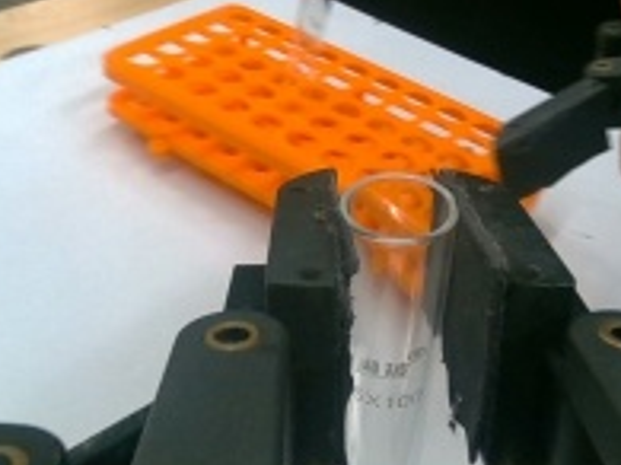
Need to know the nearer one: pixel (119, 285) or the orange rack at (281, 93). Pixel (119, 285).
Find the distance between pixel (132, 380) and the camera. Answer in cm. 28.9 cm.
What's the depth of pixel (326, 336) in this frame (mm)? 80 mm.
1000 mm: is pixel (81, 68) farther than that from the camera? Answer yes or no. No.
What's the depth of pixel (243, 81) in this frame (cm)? 39.3 cm.
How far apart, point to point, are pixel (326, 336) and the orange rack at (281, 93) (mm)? 322 mm.
